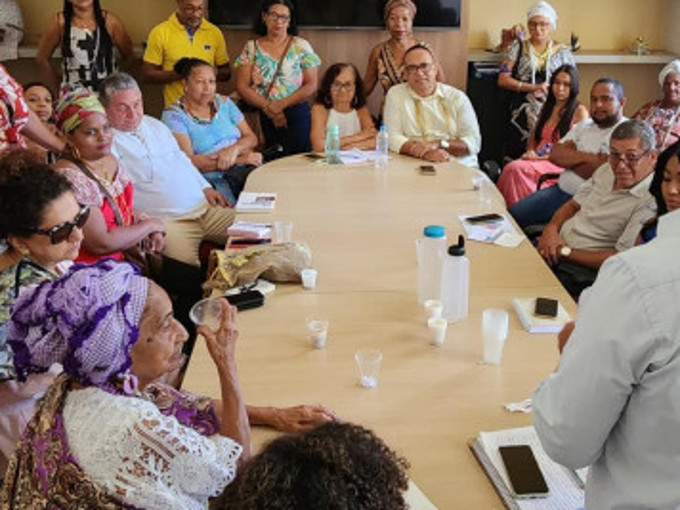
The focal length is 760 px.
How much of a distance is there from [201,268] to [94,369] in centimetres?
180

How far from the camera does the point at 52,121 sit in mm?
3821

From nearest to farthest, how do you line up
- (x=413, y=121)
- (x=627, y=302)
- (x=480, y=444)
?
(x=627, y=302) → (x=480, y=444) → (x=413, y=121)

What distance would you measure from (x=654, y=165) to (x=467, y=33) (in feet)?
8.55

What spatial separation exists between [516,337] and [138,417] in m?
1.07

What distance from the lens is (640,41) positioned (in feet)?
17.7

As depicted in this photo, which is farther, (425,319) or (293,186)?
(293,186)

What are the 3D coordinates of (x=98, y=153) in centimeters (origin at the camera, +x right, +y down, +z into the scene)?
(-90, -40, 296)

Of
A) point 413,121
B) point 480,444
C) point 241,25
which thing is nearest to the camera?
point 480,444

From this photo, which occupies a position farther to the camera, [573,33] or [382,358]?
[573,33]

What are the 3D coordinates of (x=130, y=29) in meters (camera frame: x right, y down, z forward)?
(-1.44, -1.61, 5.38)

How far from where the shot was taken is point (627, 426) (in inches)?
44.3

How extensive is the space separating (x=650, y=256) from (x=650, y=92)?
5075mm

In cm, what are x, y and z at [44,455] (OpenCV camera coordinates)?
(-45, 31, 129)

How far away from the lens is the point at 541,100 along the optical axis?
177 inches

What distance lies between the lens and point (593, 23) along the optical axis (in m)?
5.42

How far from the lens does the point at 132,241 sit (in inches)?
112

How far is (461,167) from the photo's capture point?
360 cm

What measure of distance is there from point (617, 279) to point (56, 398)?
924mm

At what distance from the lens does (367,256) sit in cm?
252

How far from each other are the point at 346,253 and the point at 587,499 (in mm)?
1378

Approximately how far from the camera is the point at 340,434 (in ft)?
3.51

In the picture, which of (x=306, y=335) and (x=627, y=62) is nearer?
(x=306, y=335)
